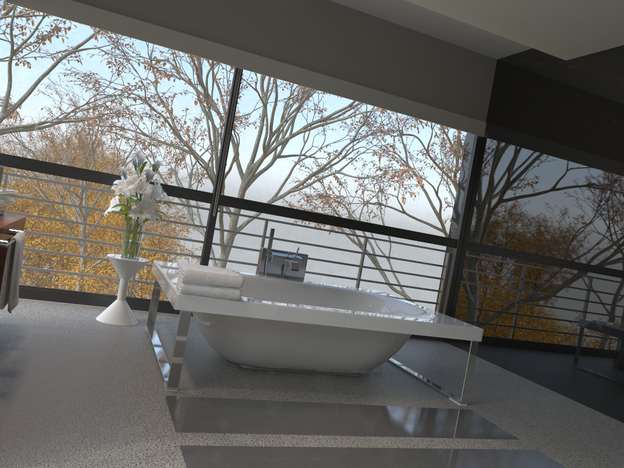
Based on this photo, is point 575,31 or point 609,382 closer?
point 609,382

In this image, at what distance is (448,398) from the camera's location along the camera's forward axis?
3.57m

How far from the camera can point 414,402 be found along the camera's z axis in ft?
10.9

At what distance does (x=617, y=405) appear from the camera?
12.4 feet

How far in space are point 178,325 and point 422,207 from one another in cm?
529

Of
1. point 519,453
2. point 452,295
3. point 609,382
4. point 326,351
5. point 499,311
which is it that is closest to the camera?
point 519,453

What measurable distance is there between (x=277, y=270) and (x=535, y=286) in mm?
2230

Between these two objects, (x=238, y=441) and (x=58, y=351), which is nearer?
(x=238, y=441)

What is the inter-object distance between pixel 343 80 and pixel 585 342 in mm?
3012

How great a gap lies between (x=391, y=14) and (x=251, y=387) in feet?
11.9

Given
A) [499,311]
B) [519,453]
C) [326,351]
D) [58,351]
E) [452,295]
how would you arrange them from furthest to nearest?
[452,295], [499,311], [326,351], [58,351], [519,453]

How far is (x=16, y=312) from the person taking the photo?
12.3ft

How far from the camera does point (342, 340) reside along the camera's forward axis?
3.38m

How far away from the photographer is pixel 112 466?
6.30 ft

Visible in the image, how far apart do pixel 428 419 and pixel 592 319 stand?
183 cm

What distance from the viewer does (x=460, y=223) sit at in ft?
18.5

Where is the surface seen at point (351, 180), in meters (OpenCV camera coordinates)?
(0.51, -0.61, 6.93)

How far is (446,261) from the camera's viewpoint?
9.68 m

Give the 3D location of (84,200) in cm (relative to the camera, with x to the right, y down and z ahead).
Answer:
(-1439, -176, 3418)

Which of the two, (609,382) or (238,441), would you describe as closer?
(238,441)

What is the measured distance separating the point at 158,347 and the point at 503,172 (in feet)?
11.9

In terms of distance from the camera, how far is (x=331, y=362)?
3473 mm

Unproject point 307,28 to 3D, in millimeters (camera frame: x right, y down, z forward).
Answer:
(-41, -1794, 4855)
